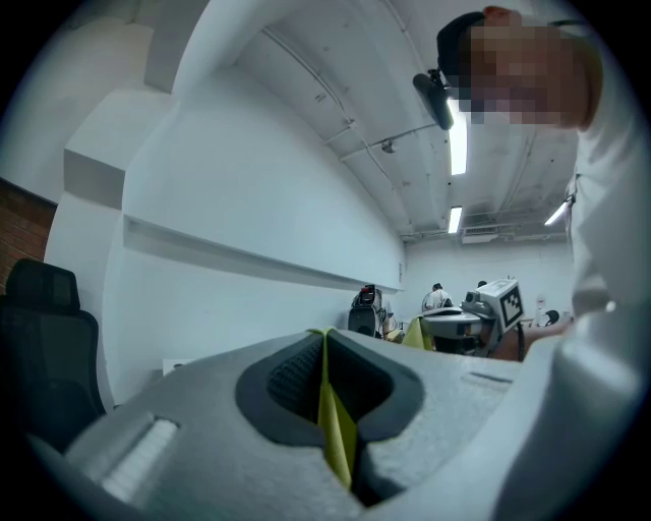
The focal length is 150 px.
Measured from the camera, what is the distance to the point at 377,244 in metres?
2.759

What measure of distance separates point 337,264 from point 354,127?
5.055ft

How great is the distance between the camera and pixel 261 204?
3.442 ft

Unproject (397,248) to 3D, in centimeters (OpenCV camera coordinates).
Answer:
(189.6, -25.6, 382.3)

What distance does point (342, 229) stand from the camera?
6.121 ft

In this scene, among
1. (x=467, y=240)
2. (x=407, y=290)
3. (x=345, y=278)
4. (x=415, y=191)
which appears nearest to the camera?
(x=345, y=278)

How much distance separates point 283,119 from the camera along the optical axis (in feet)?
3.925

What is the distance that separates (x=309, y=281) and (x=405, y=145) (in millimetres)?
2281

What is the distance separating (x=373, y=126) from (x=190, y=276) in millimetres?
2437

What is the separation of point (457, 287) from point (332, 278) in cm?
400.0

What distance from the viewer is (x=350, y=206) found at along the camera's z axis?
2.065m

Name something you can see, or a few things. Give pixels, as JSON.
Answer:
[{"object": "cloth", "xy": [333, 417]}]

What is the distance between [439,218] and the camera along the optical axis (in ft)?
10.918

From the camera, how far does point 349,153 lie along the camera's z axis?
1858 mm

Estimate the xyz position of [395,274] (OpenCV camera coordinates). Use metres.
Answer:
(1.705, 0.385, 3.543)

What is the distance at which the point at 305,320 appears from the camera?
1491 mm

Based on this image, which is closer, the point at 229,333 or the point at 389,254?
the point at 229,333

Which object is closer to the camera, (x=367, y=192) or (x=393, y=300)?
(x=367, y=192)
